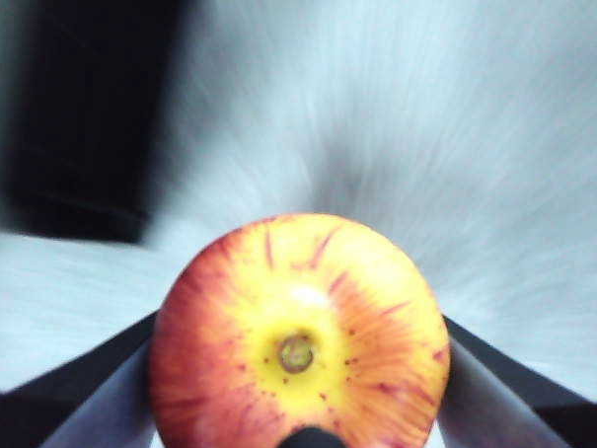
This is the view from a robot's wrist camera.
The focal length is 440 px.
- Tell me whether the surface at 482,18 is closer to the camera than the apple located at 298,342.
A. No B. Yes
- A
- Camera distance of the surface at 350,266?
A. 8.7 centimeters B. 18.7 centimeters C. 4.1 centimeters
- A
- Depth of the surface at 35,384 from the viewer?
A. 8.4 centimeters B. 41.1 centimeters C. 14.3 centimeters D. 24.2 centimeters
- A
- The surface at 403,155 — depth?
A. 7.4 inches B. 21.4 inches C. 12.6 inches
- A
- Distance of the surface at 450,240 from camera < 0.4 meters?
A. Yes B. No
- A
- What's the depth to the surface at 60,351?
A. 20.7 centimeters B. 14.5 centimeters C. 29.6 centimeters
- A
